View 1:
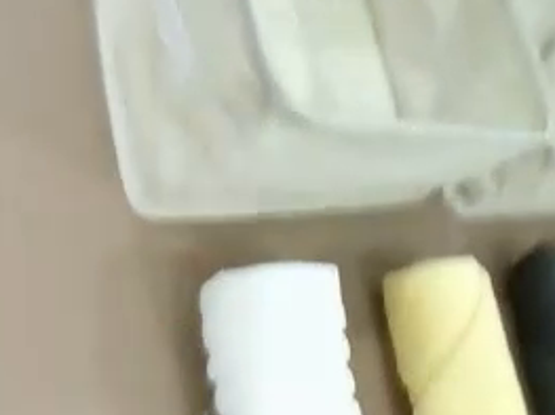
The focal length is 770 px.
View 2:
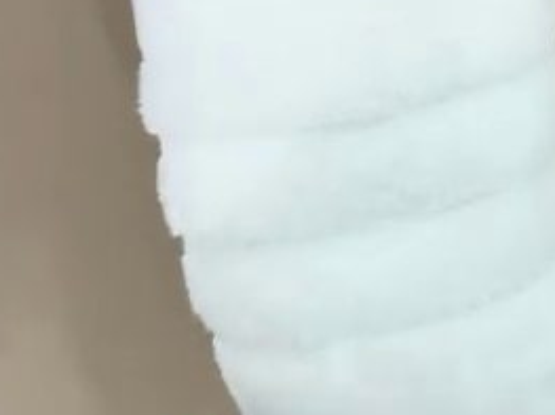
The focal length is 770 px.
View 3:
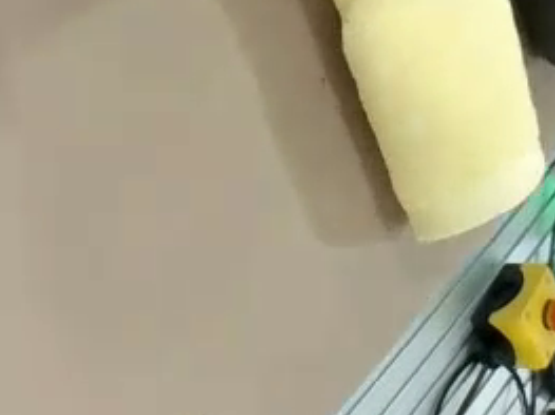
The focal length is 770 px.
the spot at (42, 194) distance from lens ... 11 inches
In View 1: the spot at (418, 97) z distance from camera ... 24 inches
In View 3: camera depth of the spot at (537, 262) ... 31 inches
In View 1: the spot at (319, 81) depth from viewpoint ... 23 inches
